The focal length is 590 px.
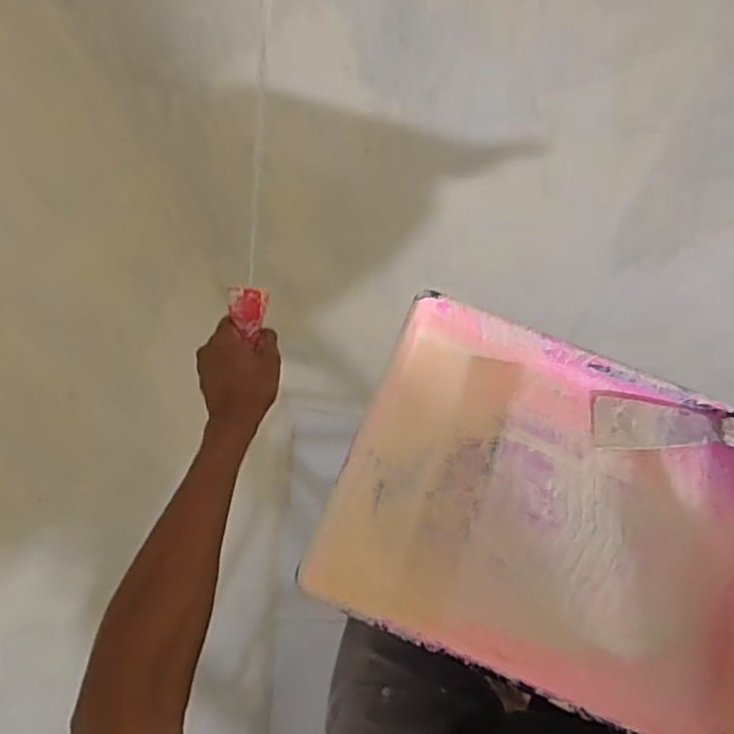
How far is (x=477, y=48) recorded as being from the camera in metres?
0.714

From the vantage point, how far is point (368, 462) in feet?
1.794

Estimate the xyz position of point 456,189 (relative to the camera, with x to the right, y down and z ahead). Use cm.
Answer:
(15.7, -30.5, 99.4)

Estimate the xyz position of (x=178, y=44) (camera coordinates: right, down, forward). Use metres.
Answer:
(-0.252, -0.436, 0.799)

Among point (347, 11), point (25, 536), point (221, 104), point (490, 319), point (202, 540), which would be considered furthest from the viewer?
point (221, 104)

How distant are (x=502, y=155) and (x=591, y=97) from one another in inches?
6.71

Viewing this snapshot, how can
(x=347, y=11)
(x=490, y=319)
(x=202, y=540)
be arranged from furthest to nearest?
(x=347, y=11), (x=490, y=319), (x=202, y=540)

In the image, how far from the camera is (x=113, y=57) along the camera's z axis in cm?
84.2

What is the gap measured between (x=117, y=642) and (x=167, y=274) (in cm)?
90.9

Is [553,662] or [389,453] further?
[389,453]

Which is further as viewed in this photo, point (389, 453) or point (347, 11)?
point (347, 11)

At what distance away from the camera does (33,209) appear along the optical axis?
79.3 cm

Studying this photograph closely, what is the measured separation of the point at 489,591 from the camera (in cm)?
47.9

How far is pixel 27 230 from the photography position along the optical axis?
786mm

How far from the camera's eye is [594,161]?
83.4 centimetres

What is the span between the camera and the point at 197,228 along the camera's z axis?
1.207 meters

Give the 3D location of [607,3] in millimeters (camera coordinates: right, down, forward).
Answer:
(259, -390, 604)

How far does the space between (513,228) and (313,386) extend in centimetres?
122.1

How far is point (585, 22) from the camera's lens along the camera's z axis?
2.089ft

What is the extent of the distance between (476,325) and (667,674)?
0.323 metres

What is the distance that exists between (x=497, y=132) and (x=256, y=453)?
1.332 metres

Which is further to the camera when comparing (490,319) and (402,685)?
(490,319)

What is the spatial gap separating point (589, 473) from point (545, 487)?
0.142ft
